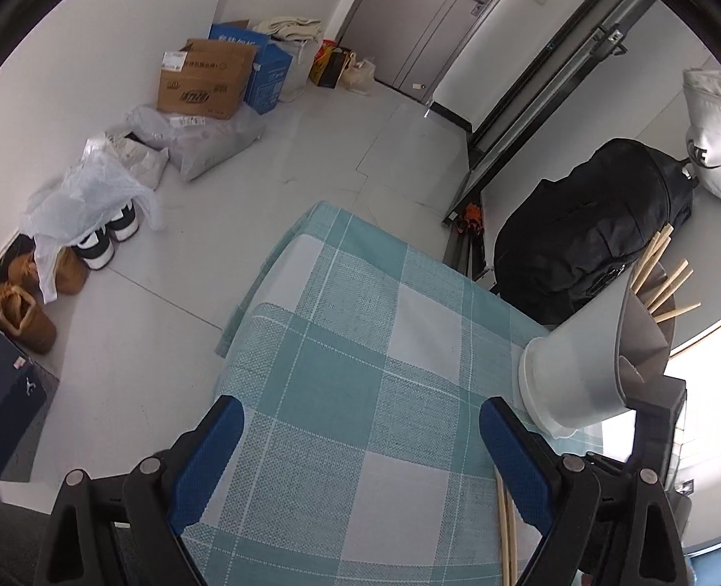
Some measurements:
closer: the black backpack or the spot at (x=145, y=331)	The black backpack.
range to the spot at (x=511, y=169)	1132 millimetres.
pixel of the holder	(x=580, y=358)
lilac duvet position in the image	Not in frame.
